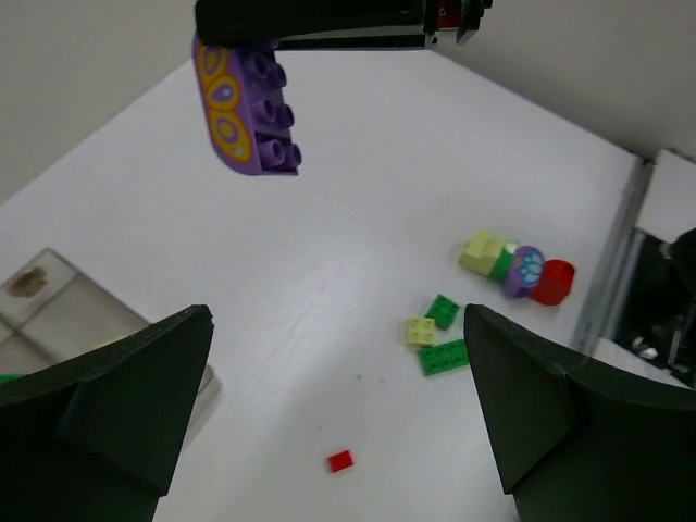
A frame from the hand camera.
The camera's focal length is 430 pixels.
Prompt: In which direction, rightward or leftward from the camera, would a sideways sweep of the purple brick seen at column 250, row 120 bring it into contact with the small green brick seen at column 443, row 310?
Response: Rightward.

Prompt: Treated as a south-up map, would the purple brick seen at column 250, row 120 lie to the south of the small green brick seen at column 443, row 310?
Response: Yes.

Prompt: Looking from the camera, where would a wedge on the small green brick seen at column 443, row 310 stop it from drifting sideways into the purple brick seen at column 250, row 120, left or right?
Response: Left.

